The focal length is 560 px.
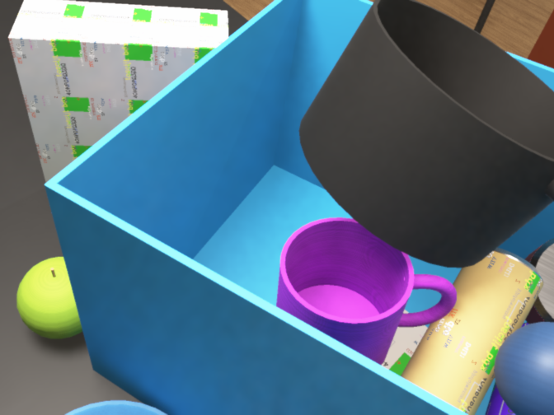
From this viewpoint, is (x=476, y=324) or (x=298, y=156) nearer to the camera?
(x=476, y=324)

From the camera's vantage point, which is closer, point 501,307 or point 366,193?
point 366,193

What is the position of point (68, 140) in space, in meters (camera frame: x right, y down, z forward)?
(-0.180, -0.058, 0.473)

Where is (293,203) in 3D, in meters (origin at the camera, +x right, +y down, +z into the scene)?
(0.018, -0.004, 0.597)

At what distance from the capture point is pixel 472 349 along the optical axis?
37.7 cm

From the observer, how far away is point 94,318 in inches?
14.71

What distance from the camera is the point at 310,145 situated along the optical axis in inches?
14.54

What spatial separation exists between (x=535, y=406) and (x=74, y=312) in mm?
326

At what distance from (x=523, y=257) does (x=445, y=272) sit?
73mm

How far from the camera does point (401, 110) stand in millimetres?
311

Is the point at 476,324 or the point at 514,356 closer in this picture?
the point at 514,356

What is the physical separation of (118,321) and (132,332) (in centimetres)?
1.1

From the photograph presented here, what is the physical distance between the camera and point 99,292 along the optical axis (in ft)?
1.120

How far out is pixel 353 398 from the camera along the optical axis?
26.6 cm

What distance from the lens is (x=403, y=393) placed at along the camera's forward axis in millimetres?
241

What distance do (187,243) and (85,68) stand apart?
0.173 metres

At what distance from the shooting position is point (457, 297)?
0.398 m

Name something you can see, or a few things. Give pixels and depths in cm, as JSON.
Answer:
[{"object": "mug", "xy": [354, 286], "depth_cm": 43.4}, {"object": "pot", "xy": [441, 149], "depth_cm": 30.6}, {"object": "ball", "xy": [553, 371], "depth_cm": 33.1}]
